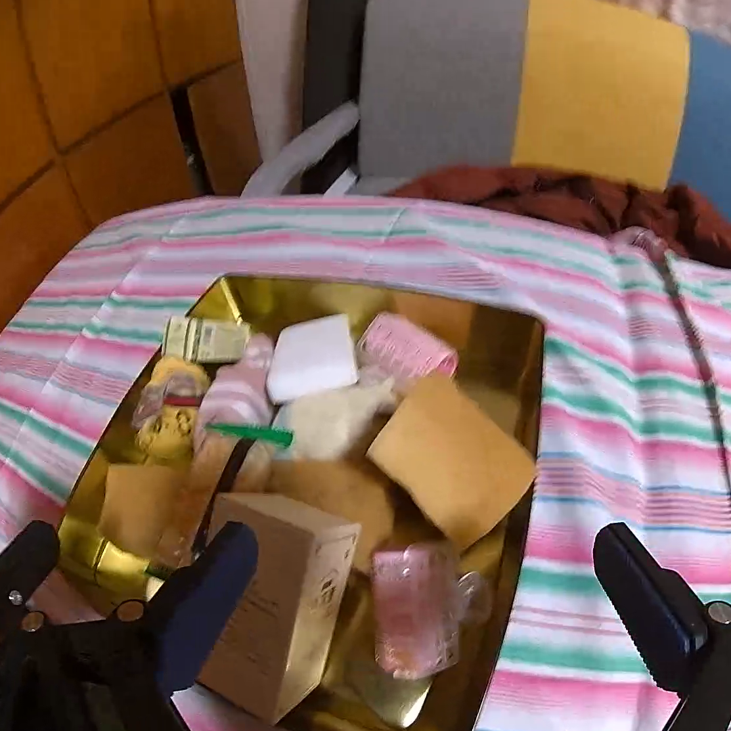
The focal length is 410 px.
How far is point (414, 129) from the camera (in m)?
0.779
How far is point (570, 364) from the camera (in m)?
0.298
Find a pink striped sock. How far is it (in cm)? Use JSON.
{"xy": [236, 393], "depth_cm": 23.5}
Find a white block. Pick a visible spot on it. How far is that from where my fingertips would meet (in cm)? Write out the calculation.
Where the fingertips would meet: at (428, 517), depth ≈ 12.9 cm
White block: at (312, 357), depth ≈ 25.5 cm
Forward = object depth − fingertip depth = 25.5 − 12.9 = 12.6 cm
Right of the fingertips ≈ -7.4 cm
Down from the fingertips ≈ -6.8 cm
Straight-line distance = √(forward² + right² + down²) = √(12.6² + (-7.4)² + (-6.8)²) = 16.1 cm
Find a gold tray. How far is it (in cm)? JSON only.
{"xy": [509, 367], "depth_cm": 29.9}
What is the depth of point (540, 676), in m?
0.179
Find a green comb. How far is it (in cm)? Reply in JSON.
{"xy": [253, 434], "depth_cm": 21.2}
